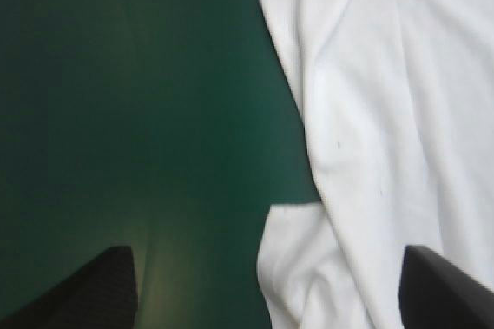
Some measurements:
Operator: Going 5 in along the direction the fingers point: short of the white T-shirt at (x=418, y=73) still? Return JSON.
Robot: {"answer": true}
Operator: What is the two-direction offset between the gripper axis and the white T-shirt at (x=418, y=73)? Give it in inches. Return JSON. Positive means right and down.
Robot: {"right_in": 4.7, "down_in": -0.7}
